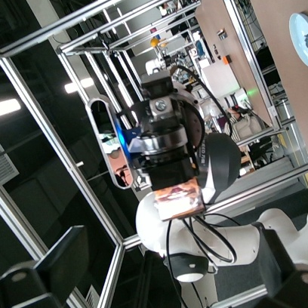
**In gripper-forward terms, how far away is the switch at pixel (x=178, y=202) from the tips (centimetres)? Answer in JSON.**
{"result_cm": 5.2}

